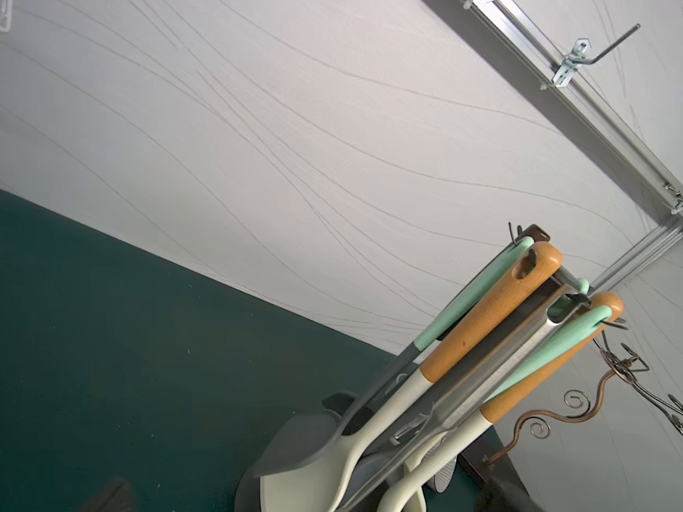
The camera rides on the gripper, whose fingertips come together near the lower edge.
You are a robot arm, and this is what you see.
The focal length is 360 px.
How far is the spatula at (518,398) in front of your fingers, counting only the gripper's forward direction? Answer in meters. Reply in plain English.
In the gripper's forward direction, the gap from the tips to the spatula at (518,398) measures 0.153 metres.
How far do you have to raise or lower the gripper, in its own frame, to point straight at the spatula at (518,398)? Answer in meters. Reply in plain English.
For the arm to point straight at the spatula at (518,398), its up/down shift in the gripper's own frame is 0.103 metres down.
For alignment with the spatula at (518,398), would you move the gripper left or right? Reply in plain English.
To grasp the spatula at (518,398), the jaws have to slide right.
